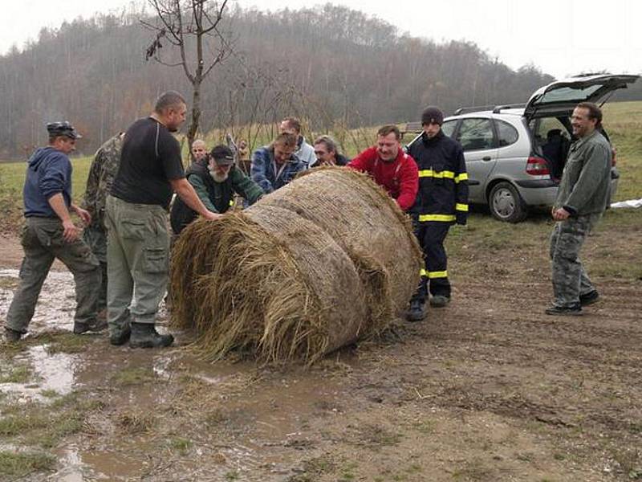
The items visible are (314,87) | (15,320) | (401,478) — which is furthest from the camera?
(314,87)

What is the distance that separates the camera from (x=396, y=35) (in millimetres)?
71188

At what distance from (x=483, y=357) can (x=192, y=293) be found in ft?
8.08

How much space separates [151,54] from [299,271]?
5.14 m

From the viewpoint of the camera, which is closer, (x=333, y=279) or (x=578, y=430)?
(x=578, y=430)

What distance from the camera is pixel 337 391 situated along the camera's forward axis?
4.79m

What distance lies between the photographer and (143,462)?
379cm

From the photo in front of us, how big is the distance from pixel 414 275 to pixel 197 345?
1.88 metres

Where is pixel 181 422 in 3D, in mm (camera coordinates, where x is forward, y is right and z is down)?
(4305, -812, 1055)

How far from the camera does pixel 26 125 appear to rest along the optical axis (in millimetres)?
59531

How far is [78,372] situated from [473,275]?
4740mm

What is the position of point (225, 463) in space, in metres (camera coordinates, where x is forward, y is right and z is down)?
(3.78, -0.49, 1.14)

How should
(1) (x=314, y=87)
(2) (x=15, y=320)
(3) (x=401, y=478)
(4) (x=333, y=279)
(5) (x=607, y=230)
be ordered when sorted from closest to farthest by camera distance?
(3) (x=401, y=478)
(4) (x=333, y=279)
(2) (x=15, y=320)
(5) (x=607, y=230)
(1) (x=314, y=87)

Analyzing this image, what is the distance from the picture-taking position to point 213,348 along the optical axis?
222 inches

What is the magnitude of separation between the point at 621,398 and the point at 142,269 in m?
3.56

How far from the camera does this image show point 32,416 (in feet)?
14.4

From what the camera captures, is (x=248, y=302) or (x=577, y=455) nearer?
(x=577, y=455)

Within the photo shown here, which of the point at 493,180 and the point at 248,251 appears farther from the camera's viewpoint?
the point at 493,180

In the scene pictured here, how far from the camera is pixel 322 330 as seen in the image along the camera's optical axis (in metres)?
5.10

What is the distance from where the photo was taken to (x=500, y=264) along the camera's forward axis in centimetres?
887

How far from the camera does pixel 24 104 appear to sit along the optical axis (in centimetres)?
6353

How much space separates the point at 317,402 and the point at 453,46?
55875mm

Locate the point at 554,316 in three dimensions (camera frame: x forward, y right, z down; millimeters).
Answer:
(6477, 2052, 665)
